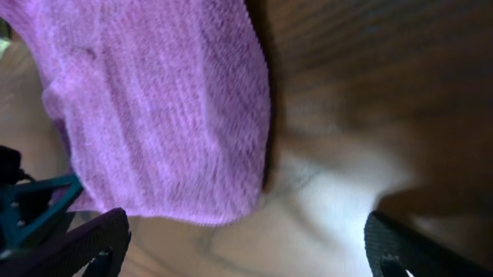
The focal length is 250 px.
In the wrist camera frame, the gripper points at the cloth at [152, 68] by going up.
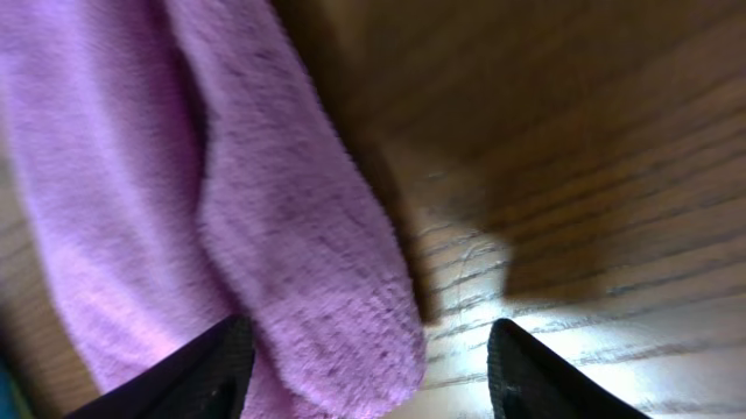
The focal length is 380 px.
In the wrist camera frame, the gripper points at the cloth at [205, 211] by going up.
